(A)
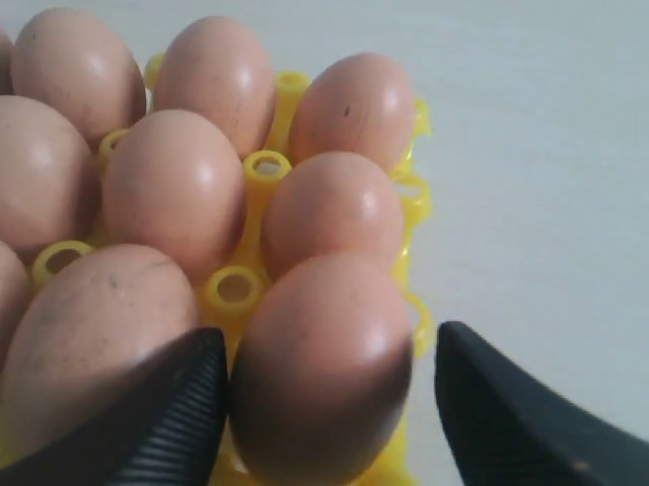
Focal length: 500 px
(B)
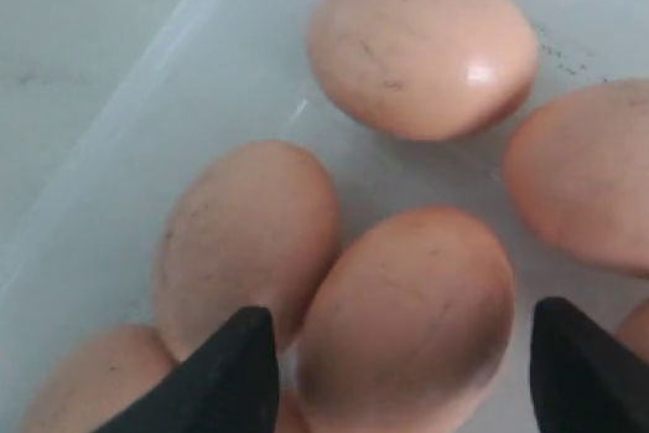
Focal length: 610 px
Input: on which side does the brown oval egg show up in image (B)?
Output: Right.
